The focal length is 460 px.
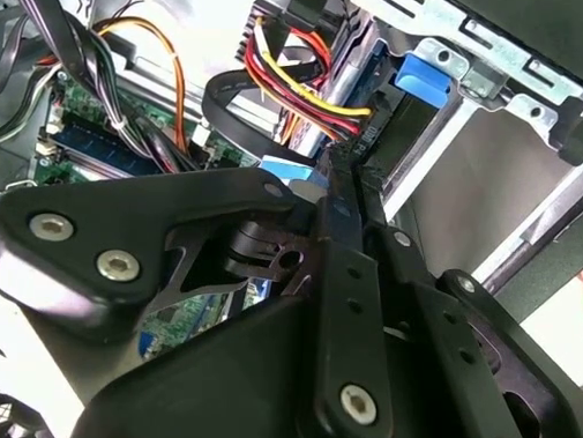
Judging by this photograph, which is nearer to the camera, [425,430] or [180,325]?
[425,430]

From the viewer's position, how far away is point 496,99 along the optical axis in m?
0.144

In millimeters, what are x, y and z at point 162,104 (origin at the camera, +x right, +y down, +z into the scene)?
(-88, -78, 316)

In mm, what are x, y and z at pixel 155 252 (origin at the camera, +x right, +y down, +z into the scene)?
(-23, 6, 78)

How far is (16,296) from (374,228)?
84mm

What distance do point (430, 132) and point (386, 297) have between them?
74 mm

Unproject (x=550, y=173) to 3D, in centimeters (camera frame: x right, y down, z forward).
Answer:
(10.4, -1.8, 17.9)

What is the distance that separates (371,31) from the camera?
0.527 ft

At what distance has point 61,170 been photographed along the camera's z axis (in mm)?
343

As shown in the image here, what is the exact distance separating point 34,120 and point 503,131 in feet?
1.023

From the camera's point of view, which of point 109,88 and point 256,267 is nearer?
point 256,267

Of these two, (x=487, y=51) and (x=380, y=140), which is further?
(x=380, y=140)

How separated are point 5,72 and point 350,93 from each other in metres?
0.178

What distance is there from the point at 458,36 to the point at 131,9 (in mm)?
230

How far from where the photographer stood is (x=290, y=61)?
9.88 inches

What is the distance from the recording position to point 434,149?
157mm

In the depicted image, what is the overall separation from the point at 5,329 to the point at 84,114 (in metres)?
0.275

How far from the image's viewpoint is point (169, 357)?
6.8 centimetres

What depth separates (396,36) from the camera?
0.462ft

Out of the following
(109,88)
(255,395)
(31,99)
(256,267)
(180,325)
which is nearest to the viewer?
(255,395)

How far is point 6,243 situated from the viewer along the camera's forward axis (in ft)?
0.223

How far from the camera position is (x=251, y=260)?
113 mm

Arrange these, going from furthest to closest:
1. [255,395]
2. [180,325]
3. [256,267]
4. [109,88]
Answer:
[180,325] > [109,88] > [256,267] > [255,395]
